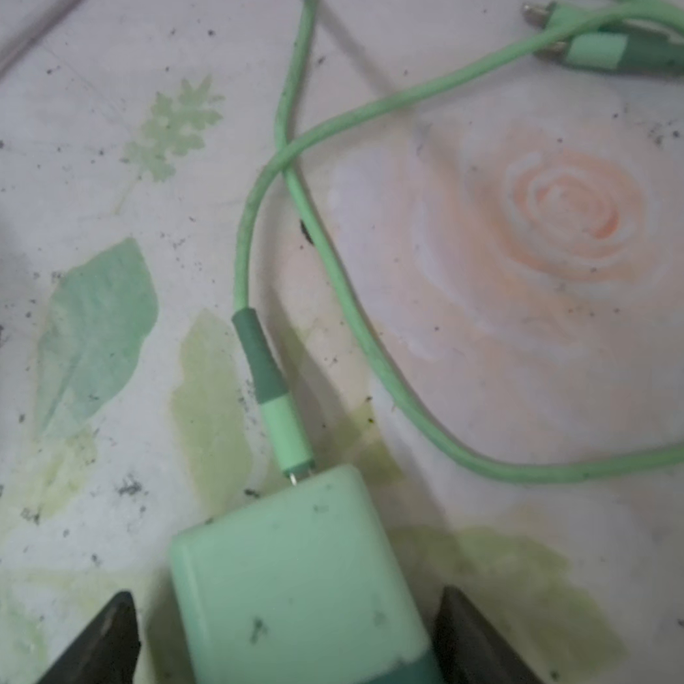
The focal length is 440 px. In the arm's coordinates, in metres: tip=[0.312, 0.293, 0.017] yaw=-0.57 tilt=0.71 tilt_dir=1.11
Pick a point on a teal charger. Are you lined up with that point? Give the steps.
Teal charger: at (312, 656)
Where the gripper would land if lowered straight down: (279, 616)
Offset right in the picture ≈ 0.007 m
Offset up in the picture ≈ 0.000 m
Picture right, in the arm's axes = (cos(yaw), sin(yaw)) = (cos(-0.57), sin(-0.57)) = (0.842, -0.540)
Picture up, in the arm's axes = (-sin(yaw), cos(yaw)) = (0.540, 0.842)
Move = offset right * picture right + offset up * picture up = 0.007 * (0.842, -0.540) + 0.000 * (0.540, 0.842) = (0.006, -0.004) m
Goal = tip + move = (0.312, 0.293) + (0.006, -0.004) = (0.318, 0.289) m
Distance to move = sqrt(0.006^2 + (-0.004)^2) = 0.007 m
Lined up (within 0.02 m)? 0.007 < 0.02, so yes
